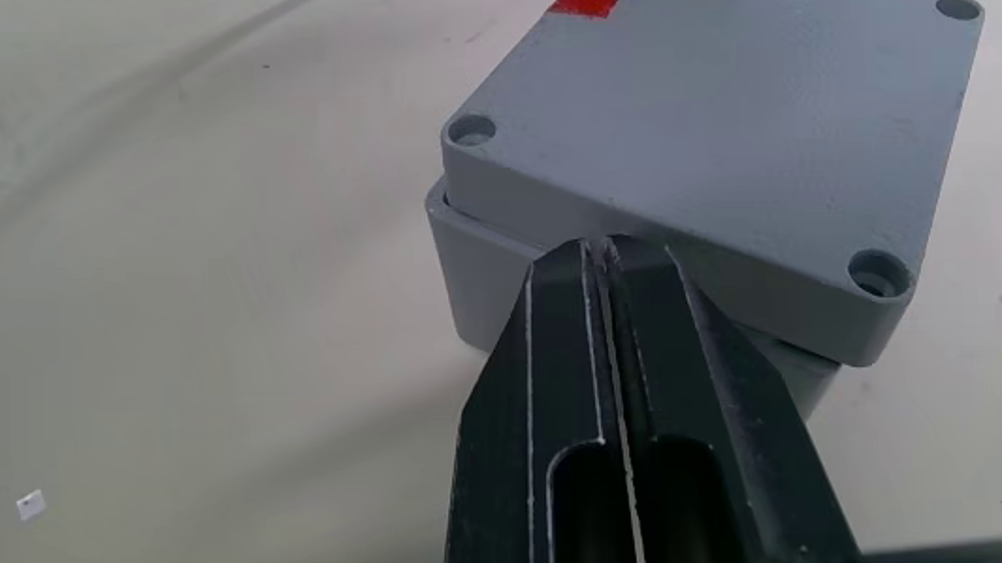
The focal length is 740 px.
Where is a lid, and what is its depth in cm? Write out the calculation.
Pixel: (729, 117)
Opposite edges: (491, 75), (938, 188)
Size in the image = √((938 - 491)² + (188 - 75)²) = 461 px
Real size ≈ 6.8 cm
Distance = focal length × real size / size in the image = 740 × 6.8 / 461 = 10.9 cm
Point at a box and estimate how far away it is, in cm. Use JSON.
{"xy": [503, 258], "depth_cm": 11.8}
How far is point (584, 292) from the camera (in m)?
0.09
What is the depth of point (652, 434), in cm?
6.3
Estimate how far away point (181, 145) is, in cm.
18.3
